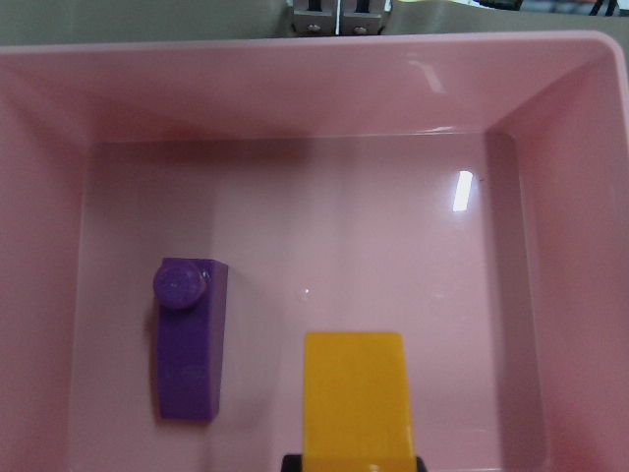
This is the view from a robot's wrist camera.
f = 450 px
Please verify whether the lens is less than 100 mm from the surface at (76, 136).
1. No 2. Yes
1

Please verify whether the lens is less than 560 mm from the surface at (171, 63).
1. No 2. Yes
2

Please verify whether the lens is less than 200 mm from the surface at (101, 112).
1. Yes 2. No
2

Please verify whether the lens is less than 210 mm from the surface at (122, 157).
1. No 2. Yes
1

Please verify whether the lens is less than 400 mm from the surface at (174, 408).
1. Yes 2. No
1

